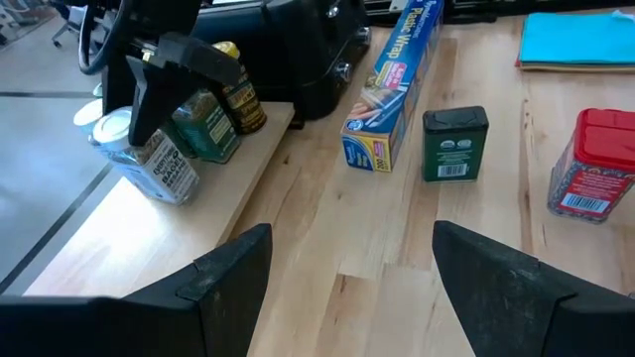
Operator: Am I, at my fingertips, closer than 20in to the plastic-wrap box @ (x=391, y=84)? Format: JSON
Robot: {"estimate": true}
